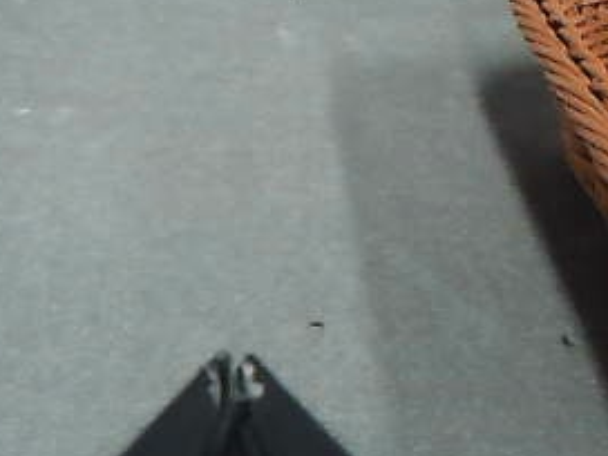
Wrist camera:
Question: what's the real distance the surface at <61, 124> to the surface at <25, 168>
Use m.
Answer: 0.032 meters

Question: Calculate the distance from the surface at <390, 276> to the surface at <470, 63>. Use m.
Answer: 0.150 meters

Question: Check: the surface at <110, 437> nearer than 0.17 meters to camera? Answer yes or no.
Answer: No

